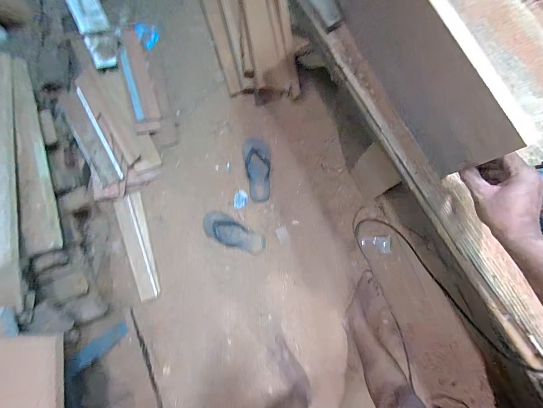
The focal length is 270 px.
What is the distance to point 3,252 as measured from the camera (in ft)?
2.553

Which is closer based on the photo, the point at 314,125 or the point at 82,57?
the point at 314,125

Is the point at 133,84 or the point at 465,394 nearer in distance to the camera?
the point at 465,394

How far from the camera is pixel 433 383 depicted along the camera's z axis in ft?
3.412

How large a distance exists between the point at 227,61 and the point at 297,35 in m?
0.348

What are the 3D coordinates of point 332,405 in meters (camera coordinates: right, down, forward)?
(0.228, 0.748, 1.006)

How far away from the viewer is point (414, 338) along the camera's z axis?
1.059 meters

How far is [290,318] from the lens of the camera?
1094mm

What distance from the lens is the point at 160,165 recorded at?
1.238m

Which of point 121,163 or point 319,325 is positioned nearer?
point 319,325

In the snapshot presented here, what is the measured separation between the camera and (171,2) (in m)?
1.377

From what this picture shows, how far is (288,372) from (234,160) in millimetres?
888

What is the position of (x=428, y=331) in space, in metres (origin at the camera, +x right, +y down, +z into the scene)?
(0.608, 0.491, 1.048)

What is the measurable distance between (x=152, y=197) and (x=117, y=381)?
72.8 cm

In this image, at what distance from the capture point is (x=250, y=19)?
115.1 cm

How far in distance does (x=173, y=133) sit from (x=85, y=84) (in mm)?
444

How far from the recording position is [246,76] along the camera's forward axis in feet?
3.794

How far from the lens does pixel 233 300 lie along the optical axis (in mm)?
1141

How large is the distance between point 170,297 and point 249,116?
86.0 cm

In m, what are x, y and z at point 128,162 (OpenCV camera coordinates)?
(-0.636, -0.183, 1.203)

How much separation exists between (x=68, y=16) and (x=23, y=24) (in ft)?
0.702
